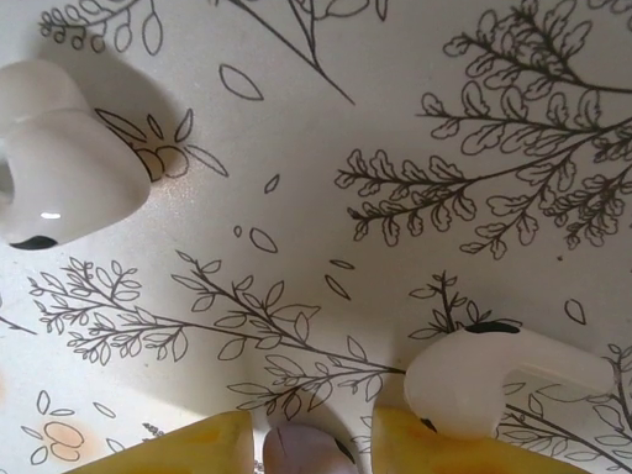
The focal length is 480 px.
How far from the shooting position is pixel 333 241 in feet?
0.24

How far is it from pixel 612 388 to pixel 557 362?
0.047 feet

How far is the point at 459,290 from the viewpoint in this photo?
7.5 cm

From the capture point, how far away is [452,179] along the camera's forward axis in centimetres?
6.7

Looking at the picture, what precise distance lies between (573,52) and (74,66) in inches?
2.49

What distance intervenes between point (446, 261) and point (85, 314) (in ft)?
0.21

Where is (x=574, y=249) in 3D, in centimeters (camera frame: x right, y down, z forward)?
(3.8, 0.2, 7.0)

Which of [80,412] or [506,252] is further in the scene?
[80,412]

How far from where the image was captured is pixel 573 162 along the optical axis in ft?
0.21

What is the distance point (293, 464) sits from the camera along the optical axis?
0.284 feet

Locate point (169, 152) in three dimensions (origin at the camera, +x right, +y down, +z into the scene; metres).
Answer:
(-0.021, -0.012, 0.069)

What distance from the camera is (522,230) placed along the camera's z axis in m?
0.07

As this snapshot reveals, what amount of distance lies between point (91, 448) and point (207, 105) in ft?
0.28

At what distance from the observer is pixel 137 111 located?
0.07 m

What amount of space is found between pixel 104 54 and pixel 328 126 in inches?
1.22

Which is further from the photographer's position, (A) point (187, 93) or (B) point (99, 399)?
(B) point (99, 399)

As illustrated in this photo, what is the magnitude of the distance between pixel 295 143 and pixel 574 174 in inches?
1.49

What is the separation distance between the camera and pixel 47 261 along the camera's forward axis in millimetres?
80

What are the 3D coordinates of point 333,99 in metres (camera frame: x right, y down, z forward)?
(0.002, -0.018, 0.063)

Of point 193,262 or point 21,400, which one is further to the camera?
point 21,400

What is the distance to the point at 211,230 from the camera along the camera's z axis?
74mm
